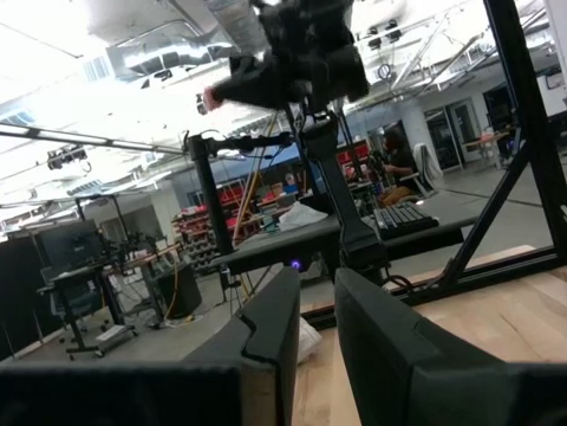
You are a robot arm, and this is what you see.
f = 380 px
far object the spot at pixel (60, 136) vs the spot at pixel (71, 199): the spot at pixel (71, 199)
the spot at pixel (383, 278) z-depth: 0.79 m
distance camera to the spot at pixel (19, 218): 4.80 m
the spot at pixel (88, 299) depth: 3.88 m
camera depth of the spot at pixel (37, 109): 3.82 m
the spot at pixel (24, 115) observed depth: 3.82 m
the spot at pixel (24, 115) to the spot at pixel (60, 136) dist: 0.43 m
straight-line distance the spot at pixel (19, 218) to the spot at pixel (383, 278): 5.36 m
